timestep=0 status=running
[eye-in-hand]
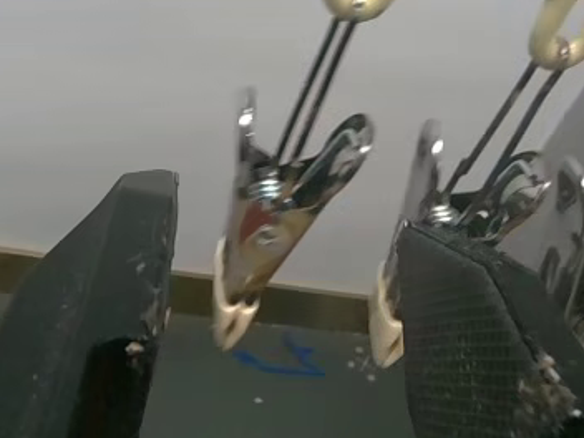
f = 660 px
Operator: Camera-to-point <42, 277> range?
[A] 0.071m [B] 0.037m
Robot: [A]
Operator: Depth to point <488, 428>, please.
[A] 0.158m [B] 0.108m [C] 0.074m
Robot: [C]
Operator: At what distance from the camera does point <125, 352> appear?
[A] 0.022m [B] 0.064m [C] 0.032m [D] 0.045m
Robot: [B]
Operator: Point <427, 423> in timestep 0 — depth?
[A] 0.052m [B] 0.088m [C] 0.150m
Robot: [B]
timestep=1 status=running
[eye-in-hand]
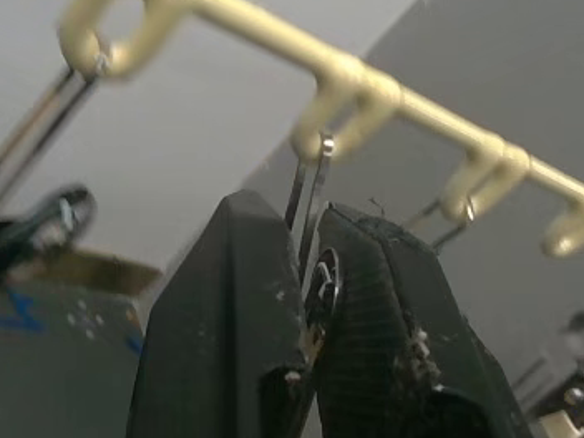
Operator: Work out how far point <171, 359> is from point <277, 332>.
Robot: 0.011m
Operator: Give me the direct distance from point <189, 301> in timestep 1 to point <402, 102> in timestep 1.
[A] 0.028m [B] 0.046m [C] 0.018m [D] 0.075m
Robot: [D]
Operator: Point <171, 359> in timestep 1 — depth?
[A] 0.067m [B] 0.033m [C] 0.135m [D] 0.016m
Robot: [A]
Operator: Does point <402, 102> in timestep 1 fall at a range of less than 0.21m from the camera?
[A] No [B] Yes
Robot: [B]
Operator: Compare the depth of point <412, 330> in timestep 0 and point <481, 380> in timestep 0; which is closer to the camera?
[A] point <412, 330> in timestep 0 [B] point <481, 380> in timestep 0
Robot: [B]
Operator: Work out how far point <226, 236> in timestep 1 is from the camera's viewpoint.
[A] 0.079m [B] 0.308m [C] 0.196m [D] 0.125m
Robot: [A]
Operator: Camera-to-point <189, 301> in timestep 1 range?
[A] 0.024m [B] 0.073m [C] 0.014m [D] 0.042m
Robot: [B]
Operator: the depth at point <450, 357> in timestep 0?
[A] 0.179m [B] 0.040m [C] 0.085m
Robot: [C]
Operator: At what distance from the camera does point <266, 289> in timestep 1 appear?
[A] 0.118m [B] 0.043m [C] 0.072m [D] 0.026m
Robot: [C]
